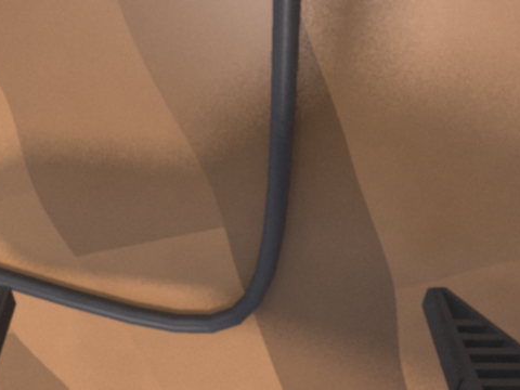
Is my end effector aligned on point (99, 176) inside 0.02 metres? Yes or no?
no
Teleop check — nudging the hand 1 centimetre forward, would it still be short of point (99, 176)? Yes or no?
yes
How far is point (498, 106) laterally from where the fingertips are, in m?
right by 0.055 metres
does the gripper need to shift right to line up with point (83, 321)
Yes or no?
no
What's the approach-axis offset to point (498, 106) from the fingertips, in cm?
1.2 centimetres
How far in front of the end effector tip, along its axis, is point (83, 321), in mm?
18 millimetres
